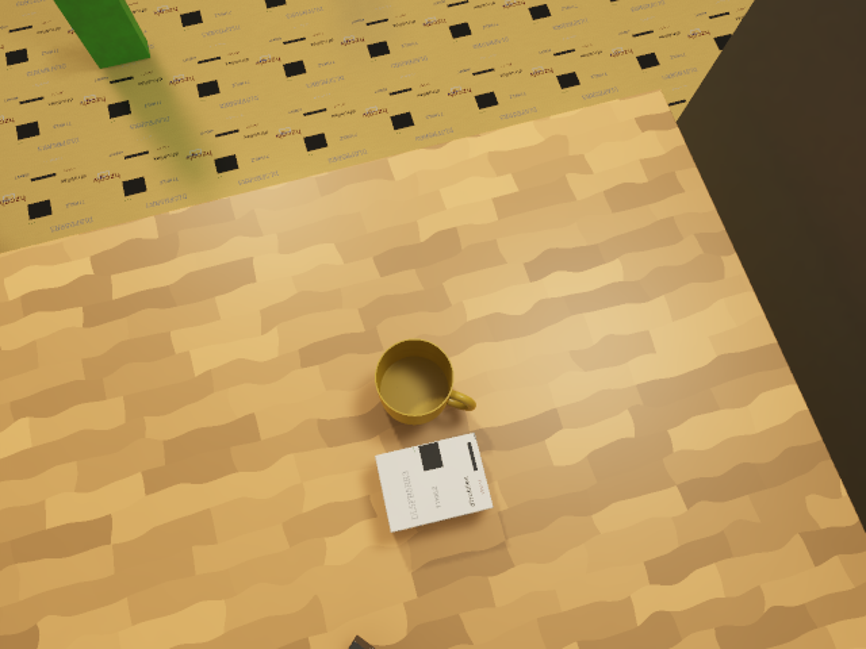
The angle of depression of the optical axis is 73°.
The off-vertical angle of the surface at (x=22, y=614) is 90°.
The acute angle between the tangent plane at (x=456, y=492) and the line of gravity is 90°.
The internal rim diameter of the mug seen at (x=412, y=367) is 8 cm.
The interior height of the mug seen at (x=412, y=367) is 7 cm.
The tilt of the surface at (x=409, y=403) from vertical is 90°.
